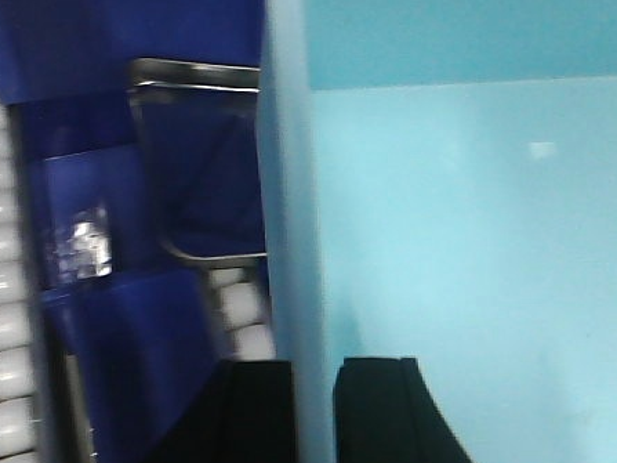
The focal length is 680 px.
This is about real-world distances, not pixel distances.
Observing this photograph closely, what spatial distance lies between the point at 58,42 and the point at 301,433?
50.1 cm

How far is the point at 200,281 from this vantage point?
535 mm

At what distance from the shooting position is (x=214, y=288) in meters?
0.530

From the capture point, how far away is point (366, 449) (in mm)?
86

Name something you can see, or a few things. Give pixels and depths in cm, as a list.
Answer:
- white roller track [6, 366]: 44.5 cm
- pale teal plastic bin [529, 297]: 20.6 cm

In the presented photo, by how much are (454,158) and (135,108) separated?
1.330ft

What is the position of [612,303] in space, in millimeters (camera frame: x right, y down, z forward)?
(90, 21, 205)

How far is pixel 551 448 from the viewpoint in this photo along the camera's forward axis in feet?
0.639

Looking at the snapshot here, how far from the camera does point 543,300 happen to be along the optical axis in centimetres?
20.6

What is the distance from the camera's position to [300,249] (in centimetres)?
10.8

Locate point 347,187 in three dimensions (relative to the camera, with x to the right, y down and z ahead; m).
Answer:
(0.012, -0.014, 0.219)

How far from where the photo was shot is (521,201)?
21.3 cm

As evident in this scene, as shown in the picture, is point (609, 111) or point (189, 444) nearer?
point (189, 444)

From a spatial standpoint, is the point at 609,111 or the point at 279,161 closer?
the point at 279,161

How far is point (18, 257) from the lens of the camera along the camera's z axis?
520 millimetres

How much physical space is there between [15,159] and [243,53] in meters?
0.212

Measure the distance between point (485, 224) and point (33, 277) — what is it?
39.6 cm

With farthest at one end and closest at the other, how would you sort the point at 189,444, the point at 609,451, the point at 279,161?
the point at 609,451 → the point at 279,161 → the point at 189,444
